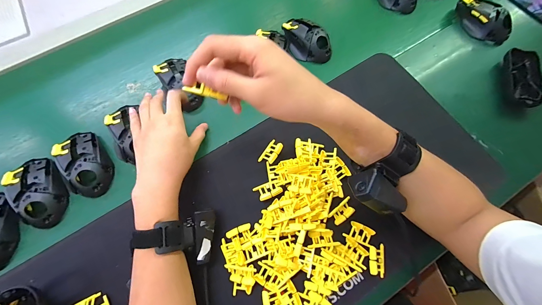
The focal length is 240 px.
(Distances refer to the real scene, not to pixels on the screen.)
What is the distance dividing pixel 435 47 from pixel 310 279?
48.0cm

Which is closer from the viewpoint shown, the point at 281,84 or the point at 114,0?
the point at 281,84

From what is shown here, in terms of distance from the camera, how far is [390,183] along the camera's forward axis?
0.853ft

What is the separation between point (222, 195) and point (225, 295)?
0.138 meters

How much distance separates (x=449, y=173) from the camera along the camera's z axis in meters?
0.271

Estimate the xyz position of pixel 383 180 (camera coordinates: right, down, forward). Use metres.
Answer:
(0.120, 0.030, 0.254)

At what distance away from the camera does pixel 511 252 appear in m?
0.216

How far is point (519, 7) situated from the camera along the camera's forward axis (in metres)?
0.490

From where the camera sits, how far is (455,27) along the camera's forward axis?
47.7 cm

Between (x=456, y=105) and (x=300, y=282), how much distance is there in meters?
0.385

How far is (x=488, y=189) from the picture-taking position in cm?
40.2

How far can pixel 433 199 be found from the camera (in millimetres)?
273

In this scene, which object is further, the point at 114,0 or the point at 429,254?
the point at 114,0

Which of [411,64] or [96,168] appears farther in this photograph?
[411,64]

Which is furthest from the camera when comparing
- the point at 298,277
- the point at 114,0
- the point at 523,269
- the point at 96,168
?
the point at 114,0

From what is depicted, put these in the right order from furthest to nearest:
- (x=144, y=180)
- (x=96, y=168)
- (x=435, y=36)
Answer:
(x=435, y=36) > (x=96, y=168) > (x=144, y=180)

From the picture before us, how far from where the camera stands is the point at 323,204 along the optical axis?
0.350 m

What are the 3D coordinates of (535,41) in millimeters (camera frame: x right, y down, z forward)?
(533, -224, 480)

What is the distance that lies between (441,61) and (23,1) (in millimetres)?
915

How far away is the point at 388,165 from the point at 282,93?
5.61 inches

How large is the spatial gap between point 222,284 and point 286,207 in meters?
0.137

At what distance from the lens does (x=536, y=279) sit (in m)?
0.194

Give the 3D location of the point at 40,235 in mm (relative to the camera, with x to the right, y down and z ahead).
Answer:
(-364, 132, 377)
